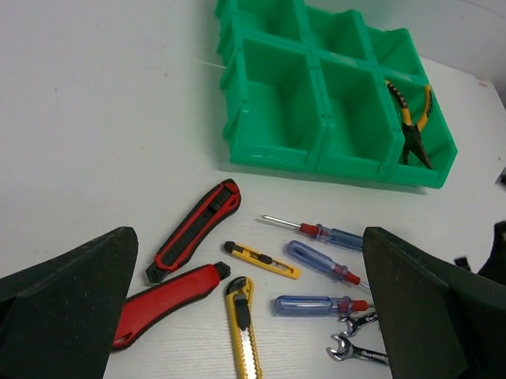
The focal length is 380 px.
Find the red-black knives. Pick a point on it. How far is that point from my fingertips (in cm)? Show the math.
Where the fingertips would meet: pixel (248, 234), depth ≈ 14.9 cm
Red-black knives: pixel (192, 233), depth ≈ 41.7 cm
Ahead = object depth - fingertip depth = 41.7 - 14.9 = 26.8 cm
Right of the fingertips ≈ -7.2 cm
Down from the fingertips ≈ 2.8 cm
Straight-line distance = √(ahead² + right² + down²) = √(26.8² + (-7.2)² + 2.8²) = 27.9 cm
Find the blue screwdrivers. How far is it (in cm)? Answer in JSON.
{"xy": [320, 304], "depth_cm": 43.8}
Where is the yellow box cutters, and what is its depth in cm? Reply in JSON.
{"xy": [246, 339], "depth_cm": 39.4}
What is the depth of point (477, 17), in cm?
78.0
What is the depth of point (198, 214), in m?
0.430
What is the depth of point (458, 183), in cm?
68.2
